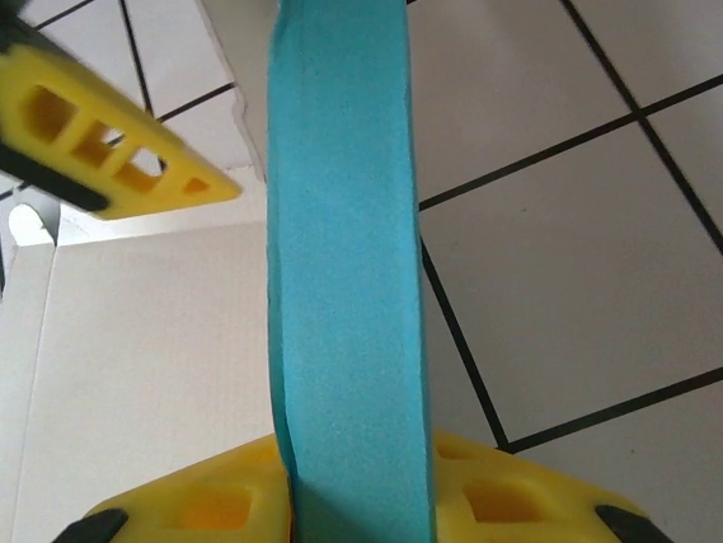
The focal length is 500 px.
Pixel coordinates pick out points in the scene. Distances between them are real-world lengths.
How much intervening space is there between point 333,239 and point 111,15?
28.2 cm

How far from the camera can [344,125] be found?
0.079m

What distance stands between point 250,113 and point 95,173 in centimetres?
13.2

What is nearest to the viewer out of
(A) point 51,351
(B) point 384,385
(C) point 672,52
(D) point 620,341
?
(B) point 384,385

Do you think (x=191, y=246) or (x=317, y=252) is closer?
(x=317, y=252)

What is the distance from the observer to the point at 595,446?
17.7 cm

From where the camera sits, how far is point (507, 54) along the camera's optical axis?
0.221 m

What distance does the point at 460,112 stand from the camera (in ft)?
0.718

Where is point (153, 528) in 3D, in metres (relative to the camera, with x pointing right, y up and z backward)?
(-0.025, -0.031, -0.059)

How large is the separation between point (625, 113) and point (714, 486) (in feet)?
0.457

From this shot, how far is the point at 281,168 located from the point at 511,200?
0.477 ft

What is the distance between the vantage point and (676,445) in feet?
0.565

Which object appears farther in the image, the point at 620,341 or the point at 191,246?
the point at 191,246

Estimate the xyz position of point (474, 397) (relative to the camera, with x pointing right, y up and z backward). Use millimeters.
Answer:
(42, -47, -189)

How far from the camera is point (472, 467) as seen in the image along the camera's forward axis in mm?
73

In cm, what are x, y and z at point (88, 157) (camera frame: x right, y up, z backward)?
(-6.5, 2.7, -11.6)

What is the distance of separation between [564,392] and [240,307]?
0.134 metres

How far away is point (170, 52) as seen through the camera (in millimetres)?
261

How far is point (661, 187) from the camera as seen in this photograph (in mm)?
194

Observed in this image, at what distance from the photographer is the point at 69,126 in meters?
0.109

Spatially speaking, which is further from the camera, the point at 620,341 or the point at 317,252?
the point at 620,341

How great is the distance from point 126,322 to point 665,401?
0.221 m

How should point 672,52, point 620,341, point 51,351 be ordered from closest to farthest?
point 620,341
point 672,52
point 51,351
